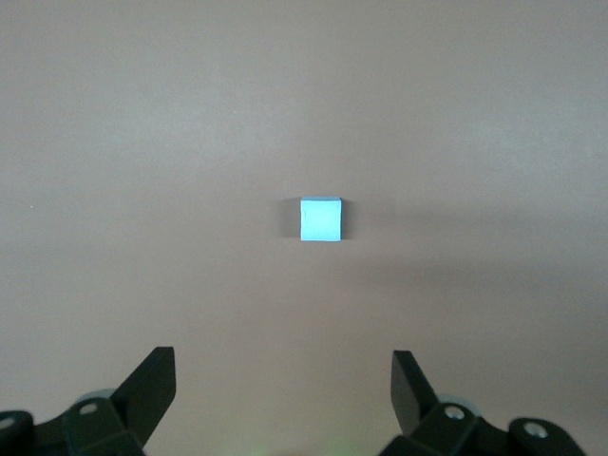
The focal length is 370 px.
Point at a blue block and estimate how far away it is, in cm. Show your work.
Location: (321, 211)
Edge pixels: (321, 197), (321, 240)
Size in the image = 240 - 197 = 43 px
True size: about 6.5 cm
Depth = focal length * true size / size in the image = 370 * 6.5 / 43 = 55.9 cm
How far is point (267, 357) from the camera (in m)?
0.64
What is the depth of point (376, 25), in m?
0.55
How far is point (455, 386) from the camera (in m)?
0.64
